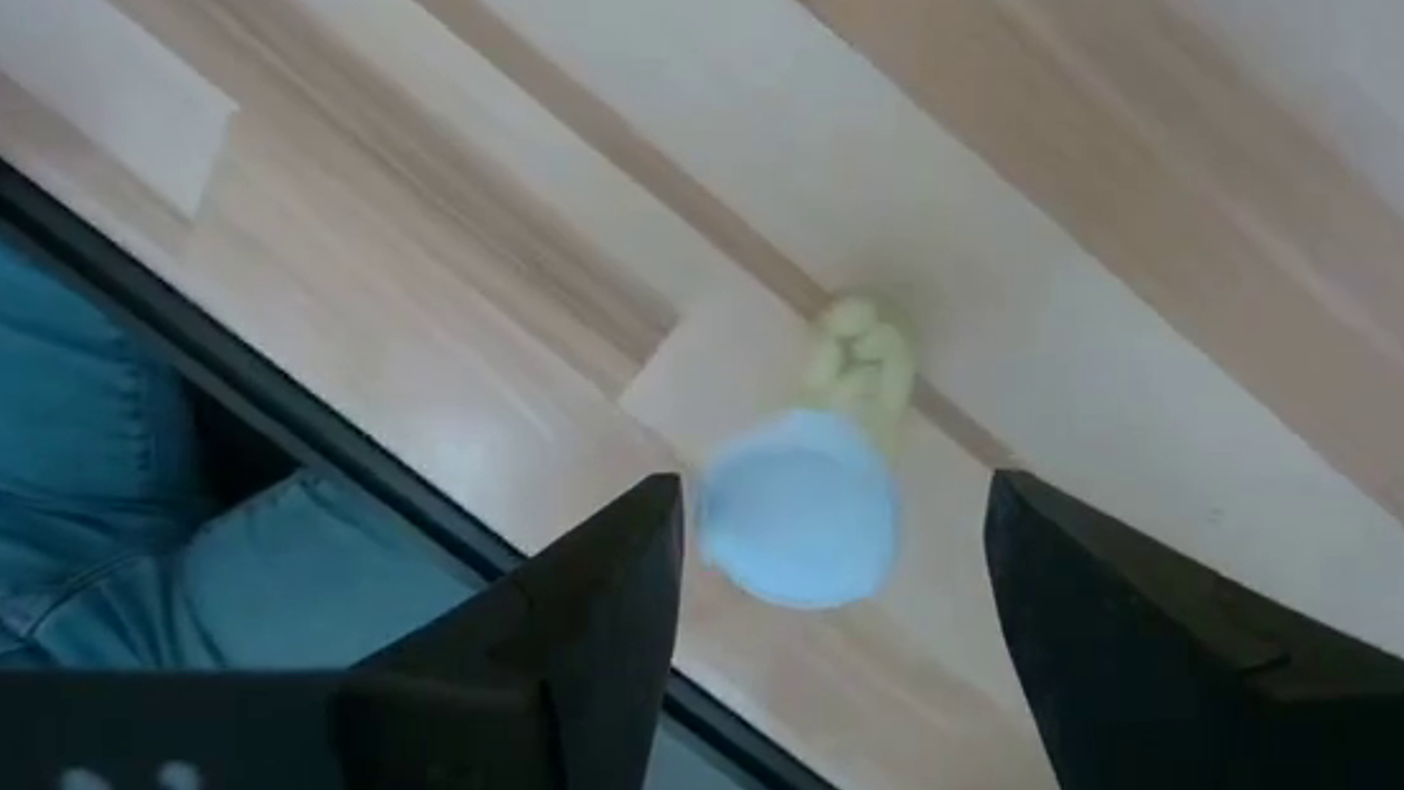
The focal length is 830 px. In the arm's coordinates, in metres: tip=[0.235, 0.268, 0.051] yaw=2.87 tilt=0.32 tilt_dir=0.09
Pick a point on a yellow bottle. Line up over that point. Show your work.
Yellow bottle: at (803, 509)
Going straight down, the gripper lands at: (843, 509)
Error right in the image ≈ -0.005 m
Error up in the image ≈ 0.000 m
Image right, in the arm's axes = (cos(yaw), sin(yaw)) = (cos(2.87), sin(2.87)) = (-0.963, 0.268)
Image up, in the arm's axes = (-sin(yaw), cos(yaw)) = (-0.268, -0.963)
Move = error right × image right + error up × image up = -0.005 × (-0.963, 0.268) + 0.000 × (-0.268, -0.963) = (0.005, -0.001) m
New position = tip + move = (0.235, 0.268) + (0.005, -0.001) = (0.240, 0.267) m
Length of the move = √(0.005² + (-0.001)²) = 0.005 m
Lined up already (within 0.02 m)? 0.005 < 0.02, so yes
